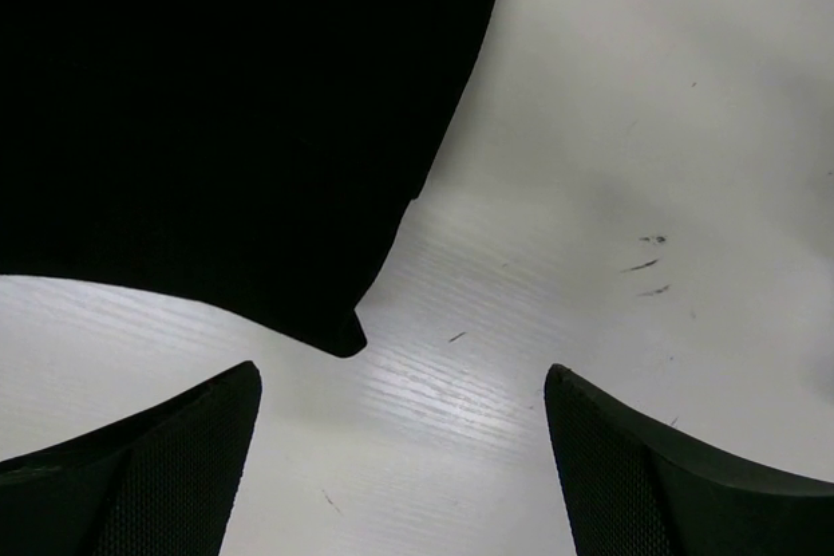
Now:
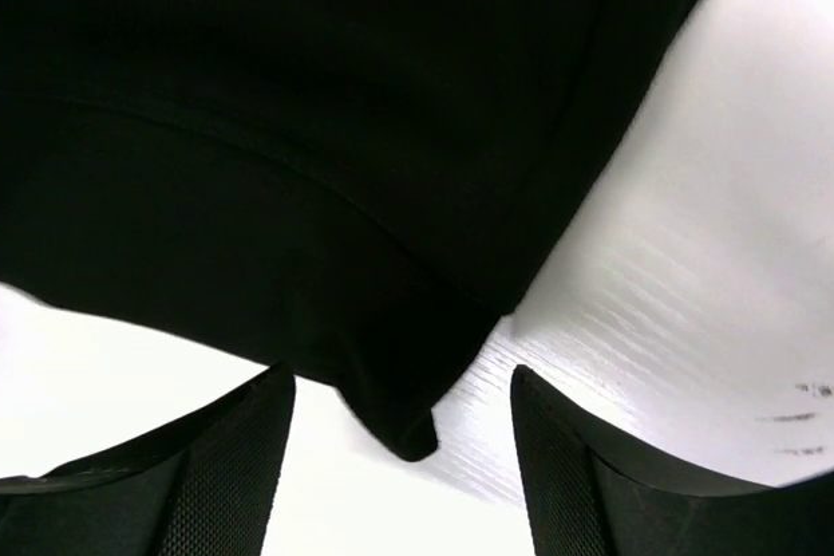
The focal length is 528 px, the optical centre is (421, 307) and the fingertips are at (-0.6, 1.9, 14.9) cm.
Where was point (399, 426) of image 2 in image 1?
[331, 332]
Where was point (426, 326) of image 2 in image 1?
[350, 234]
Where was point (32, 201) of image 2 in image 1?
out of view
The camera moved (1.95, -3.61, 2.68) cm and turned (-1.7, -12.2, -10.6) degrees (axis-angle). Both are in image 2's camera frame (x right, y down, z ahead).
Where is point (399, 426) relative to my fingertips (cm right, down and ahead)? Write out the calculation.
Same point in image 1: (331, 332)
Lens distortion: small
Without the rotation = (331, 332) rotated by (1.7, 12.2, 10.6) degrees = (442, 310)
Disparity in y = 310 - 426 = -116 px
Pixels from centre = 310 - 307 = 3 px
Depth = (focal length · move down - pixels from centre · move ahead) / disparity = (528 · (-3.61) - 3 · 2.68) / (-116) = (-1906.08 - 8.04) / (-116) = -1914.12 / (-116) = 16.5 cm
Right of the camera = (x - centre x) · depth / focal length = (399 - 421) · 16.5 / 528 = -0.7 cm
Down from the camera = (y - centre y) · depth / focal length = (426 - 307) · 16.5 / 528 = 3.7 cm
Offset = (right, down, depth) - fingertips = (-0.7, 3.7, 16.5) - (-0.6, 1.9, 14.9) = (-0.1, 1.8, 1.6) cm
Would the fingertips close on that exact spot? no
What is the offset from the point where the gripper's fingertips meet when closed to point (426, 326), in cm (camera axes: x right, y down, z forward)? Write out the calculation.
Same point in image 1: (350, 234)
Lens distortion: small
Without the rotation = (350, 234) rotated by (1.7, 12.2, 10.6) degrees = (478, 217)
Disparity in y = 217 - 326 = -109 px
Pixels from centre = 217 - 307 = -90 px
Depth = (focal length · move down - pixels from centre · move ahead) / disparity = (528 · (-3.61) - (-90) · 2.68) / (-109) = (-1906.08 - (-241.2)) / (-109) = -1664.88 / (-109) = 15.3 cm
Right of the camera = (x - centre x) · depth / focal length = (426 - 421) · 15.3 / 528 = 0.1 cm
Down from the camera = (y - centre y) · depth / focal length = (326 - 307) · 15.3 / 528 = 0.6 cm
Offset = (right, down, depth) - fingertips = (0.1, 0.6, 15.3) - (-0.6, 1.9, 14.9) = (0.7, -1.3, 0.4) cm
Would the fingertips close on that exact spot? maybe
